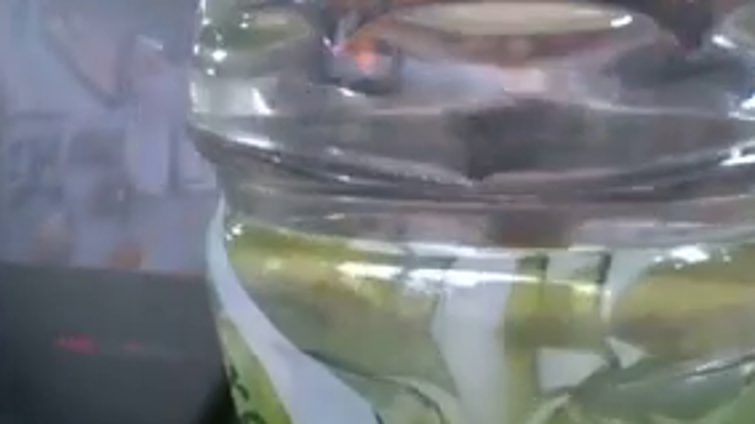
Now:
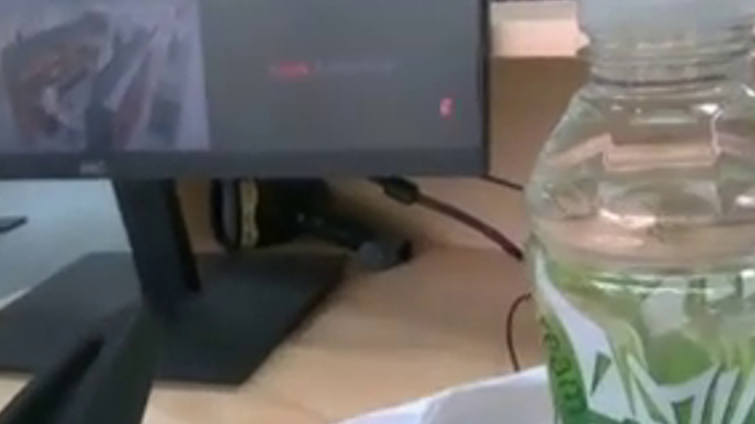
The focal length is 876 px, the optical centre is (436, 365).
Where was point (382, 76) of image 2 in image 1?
[165, 361]
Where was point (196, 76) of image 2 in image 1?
out of view
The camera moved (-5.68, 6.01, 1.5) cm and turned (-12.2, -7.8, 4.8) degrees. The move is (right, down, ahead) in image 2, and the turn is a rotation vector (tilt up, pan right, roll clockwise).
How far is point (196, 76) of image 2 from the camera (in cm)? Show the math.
Same point in image 1: out of view, so can't triangulate
Depth by eye ~ 49.6 cm
